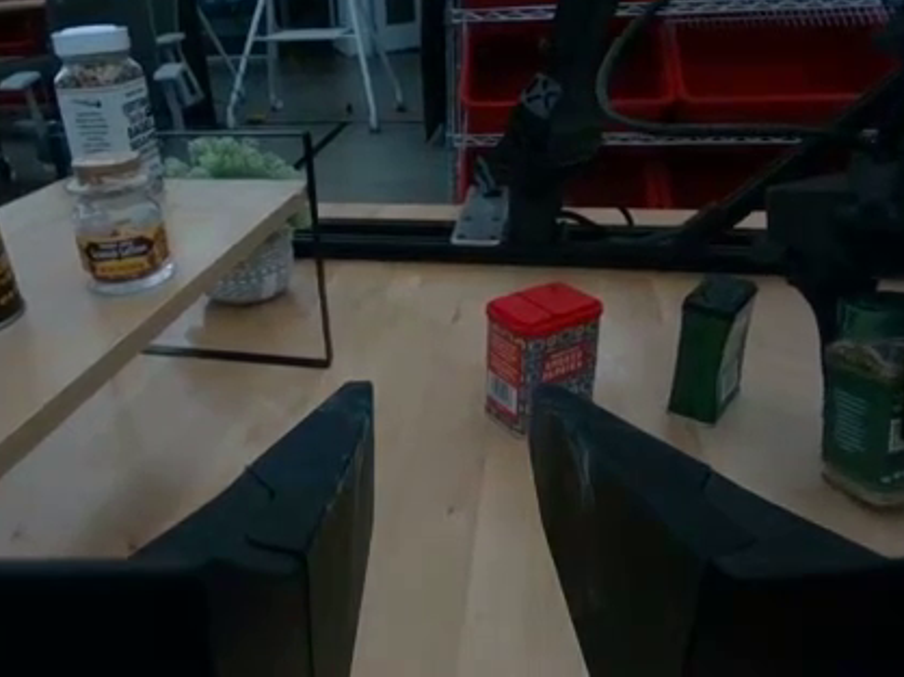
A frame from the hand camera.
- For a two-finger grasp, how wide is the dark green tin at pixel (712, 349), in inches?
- roughly 1.6 inches
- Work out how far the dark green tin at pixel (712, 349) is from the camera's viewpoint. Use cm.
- roughly 42.8 centimetres
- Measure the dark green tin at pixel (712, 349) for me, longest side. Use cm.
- roughly 9.5 centimetres
